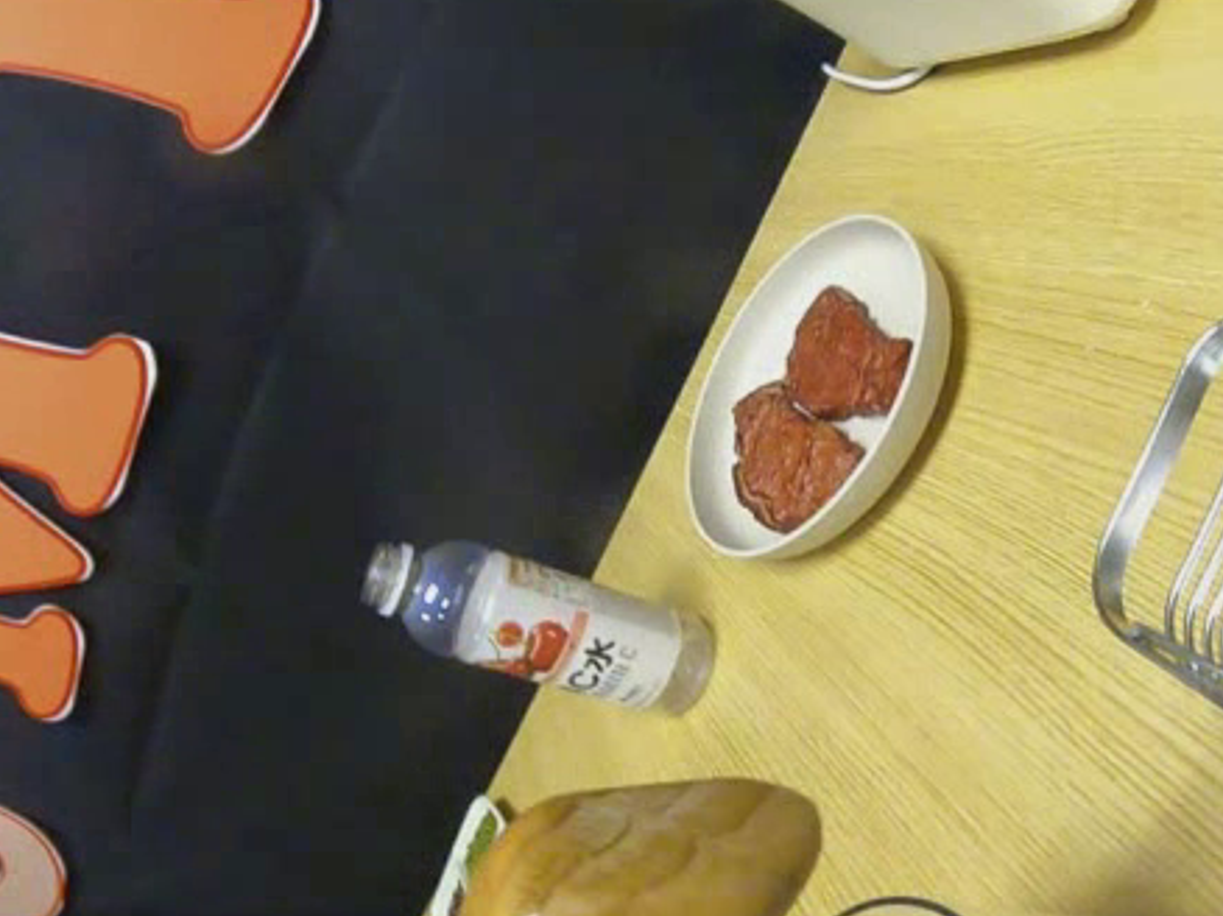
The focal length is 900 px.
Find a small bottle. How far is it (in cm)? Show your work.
Pixel: (501, 612)
Edges: (367, 570), (704, 679)
Apparent size = sqrt((704 - 367)^2 + (679 - 570)^2) = 354 px
Real size ≈ 18.9 cm
Depth = focal length * real size / apparent size = 900 * 18.9 / 354 = 48.1 cm
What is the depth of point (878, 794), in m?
0.322
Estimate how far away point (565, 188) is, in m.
0.594
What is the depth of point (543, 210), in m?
0.601
